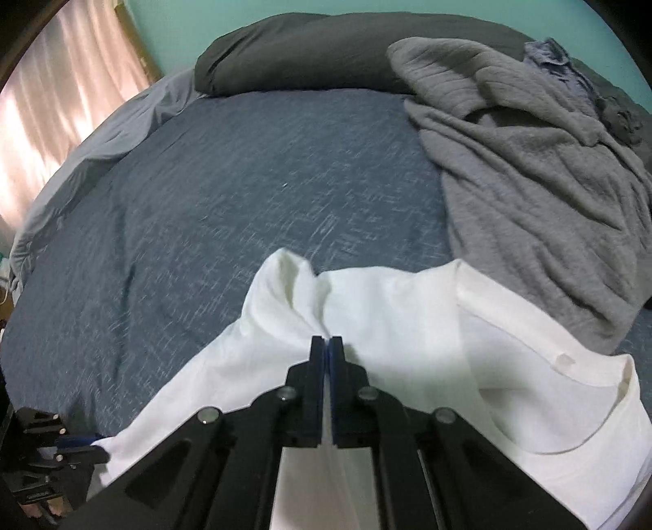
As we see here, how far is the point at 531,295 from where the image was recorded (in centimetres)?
11.5

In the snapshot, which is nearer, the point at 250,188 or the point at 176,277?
the point at 176,277

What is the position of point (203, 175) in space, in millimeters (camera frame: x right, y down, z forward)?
(-168, -144, 295)

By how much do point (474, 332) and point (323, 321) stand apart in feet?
0.277

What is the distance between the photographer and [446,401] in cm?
10.4

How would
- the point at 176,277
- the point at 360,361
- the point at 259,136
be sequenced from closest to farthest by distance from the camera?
1. the point at 360,361
2. the point at 176,277
3. the point at 259,136

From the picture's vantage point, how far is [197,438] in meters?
0.052

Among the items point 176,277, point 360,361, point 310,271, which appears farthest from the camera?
point 176,277

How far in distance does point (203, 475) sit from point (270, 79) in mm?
638

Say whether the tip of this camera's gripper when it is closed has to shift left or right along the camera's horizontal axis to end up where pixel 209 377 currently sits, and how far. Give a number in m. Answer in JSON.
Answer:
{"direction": "left", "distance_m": 0.067}

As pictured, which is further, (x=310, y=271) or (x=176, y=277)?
(x=176, y=277)

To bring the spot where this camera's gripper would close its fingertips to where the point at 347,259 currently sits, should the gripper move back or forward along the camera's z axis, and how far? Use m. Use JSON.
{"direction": "forward", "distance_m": 0.044}

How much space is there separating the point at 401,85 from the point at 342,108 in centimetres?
11.6

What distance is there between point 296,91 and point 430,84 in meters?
0.340

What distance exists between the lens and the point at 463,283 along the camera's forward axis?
13.0cm

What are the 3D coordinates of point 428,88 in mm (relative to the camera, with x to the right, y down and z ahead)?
(115, -213, 203)

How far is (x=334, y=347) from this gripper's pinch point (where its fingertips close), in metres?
0.021

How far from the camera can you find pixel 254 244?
0.196 meters

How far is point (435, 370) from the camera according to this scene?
114mm

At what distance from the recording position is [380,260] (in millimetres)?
168

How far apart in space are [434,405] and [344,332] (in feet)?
0.203

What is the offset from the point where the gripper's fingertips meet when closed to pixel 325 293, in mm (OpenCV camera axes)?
(-1, -28, 20)

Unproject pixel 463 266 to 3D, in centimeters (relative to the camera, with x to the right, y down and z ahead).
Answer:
(8.3, -0.8, 13.5)

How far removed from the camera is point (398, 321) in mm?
133

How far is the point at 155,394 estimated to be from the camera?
13.9 centimetres

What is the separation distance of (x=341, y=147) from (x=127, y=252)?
0.945ft

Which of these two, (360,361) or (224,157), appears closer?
(360,361)
